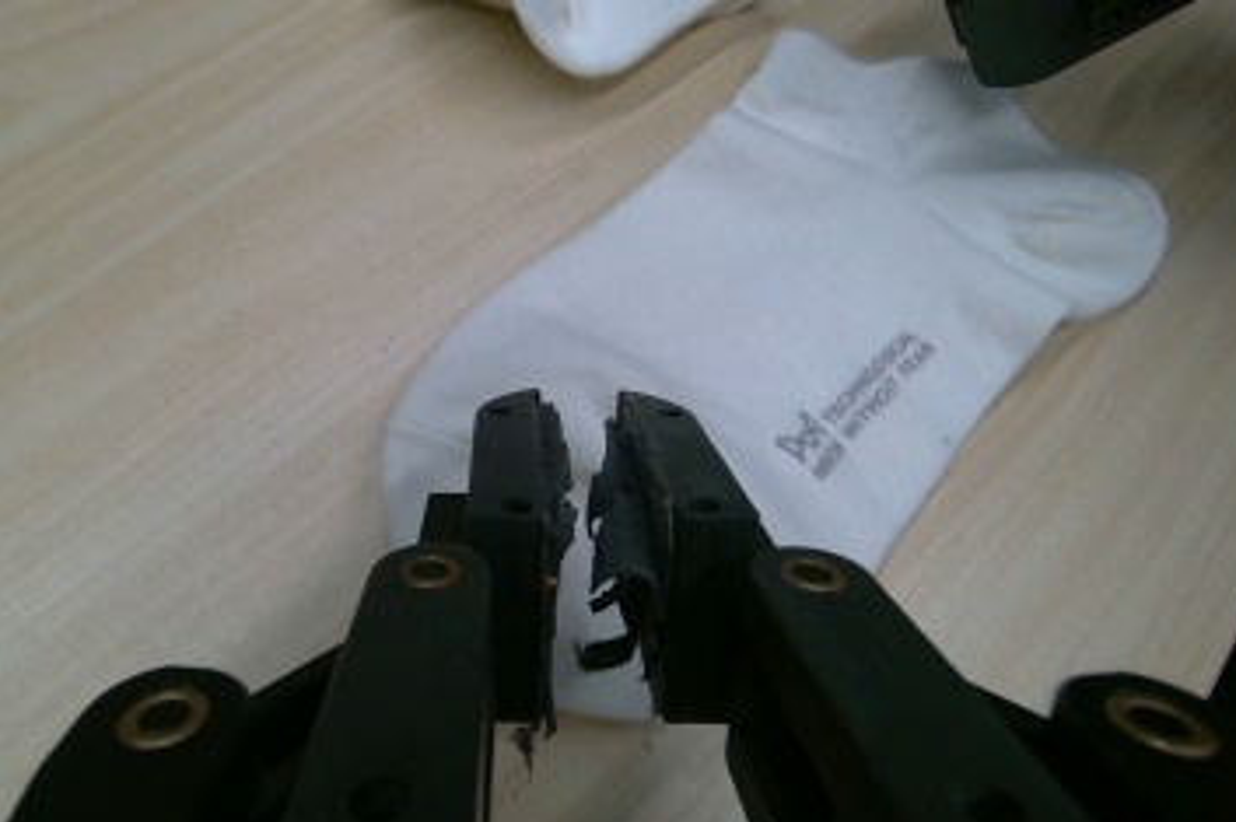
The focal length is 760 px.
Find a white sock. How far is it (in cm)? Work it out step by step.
Pixel: (821, 288)
Edges: (609, 212), (918, 502)
Size in pixels = √((918 - 609)² + (502 - 212)²) = 424 px
Actual size ≈ 8.2 cm
Depth = focal length · actual size / size in pixels = 760 · 8.2 / 424 = 14.7 cm
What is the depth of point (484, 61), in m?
0.178
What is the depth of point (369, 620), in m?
0.065
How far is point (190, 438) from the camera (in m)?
0.129
